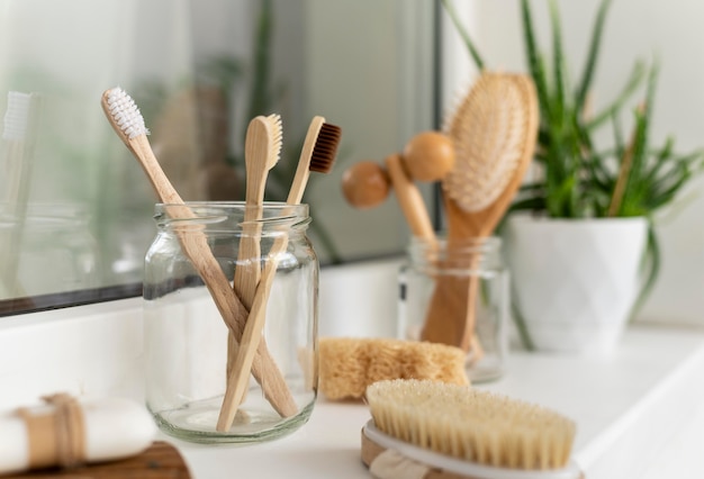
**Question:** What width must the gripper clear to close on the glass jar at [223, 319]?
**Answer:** approx. 10.1 cm

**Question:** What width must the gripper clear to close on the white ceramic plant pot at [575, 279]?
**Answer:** approx. 10.8 cm

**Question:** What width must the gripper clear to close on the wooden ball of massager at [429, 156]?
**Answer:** approx. 3.9 cm

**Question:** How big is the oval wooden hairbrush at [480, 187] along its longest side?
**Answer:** approx. 20.2 cm

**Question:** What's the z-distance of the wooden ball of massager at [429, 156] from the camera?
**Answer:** approx. 91.6 cm

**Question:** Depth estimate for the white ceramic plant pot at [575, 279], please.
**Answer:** approx. 104.0 cm

